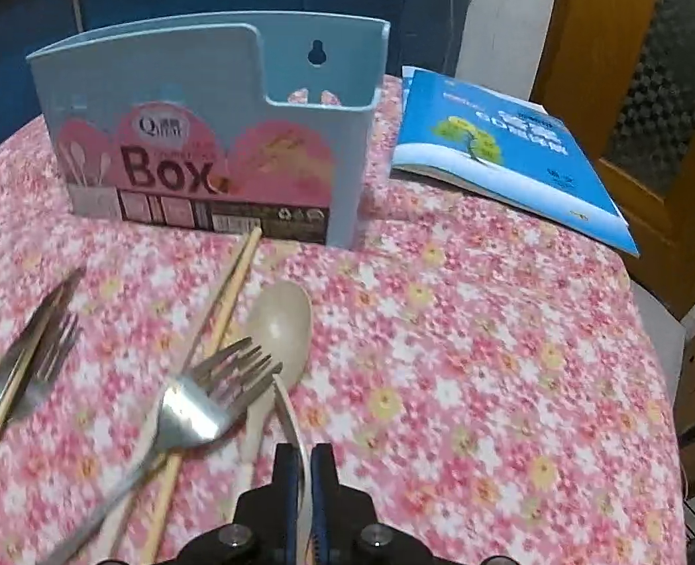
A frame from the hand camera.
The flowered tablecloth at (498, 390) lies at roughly 6.2 inches from the camera.
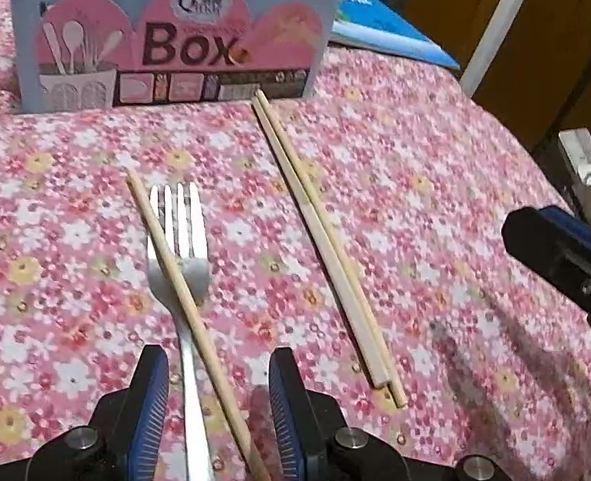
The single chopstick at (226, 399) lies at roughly 5.2 inches from the camera.
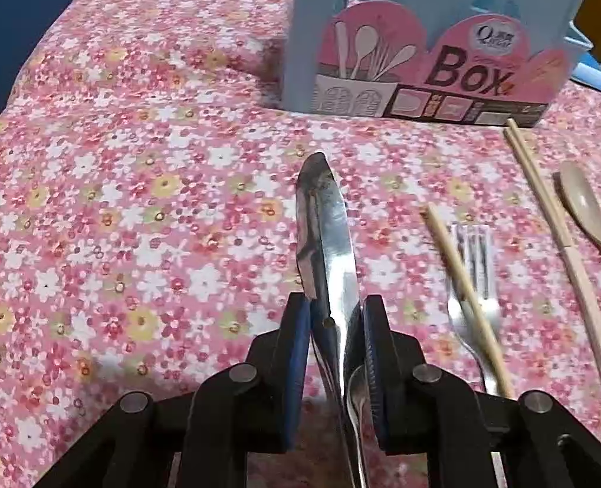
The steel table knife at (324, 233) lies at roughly 5.3 inches from the camera.
